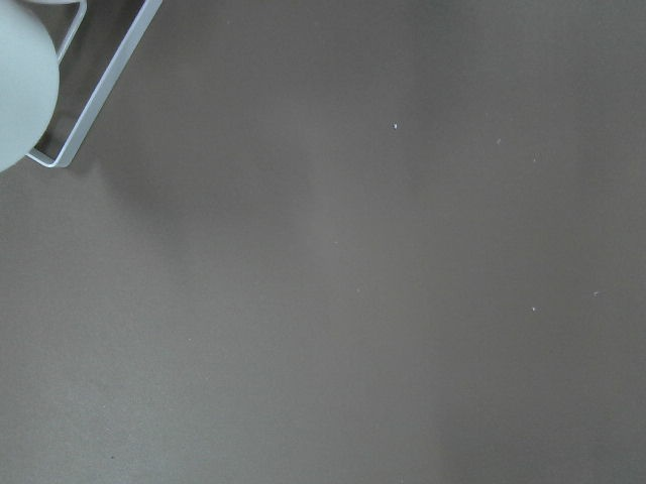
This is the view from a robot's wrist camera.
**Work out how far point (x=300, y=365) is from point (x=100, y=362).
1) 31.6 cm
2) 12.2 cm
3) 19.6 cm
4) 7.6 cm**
2) 12.2 cm

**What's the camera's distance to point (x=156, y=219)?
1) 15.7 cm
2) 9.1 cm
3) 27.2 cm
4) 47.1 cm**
3) 27.2 cm

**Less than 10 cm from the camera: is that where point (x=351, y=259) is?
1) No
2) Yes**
1) No

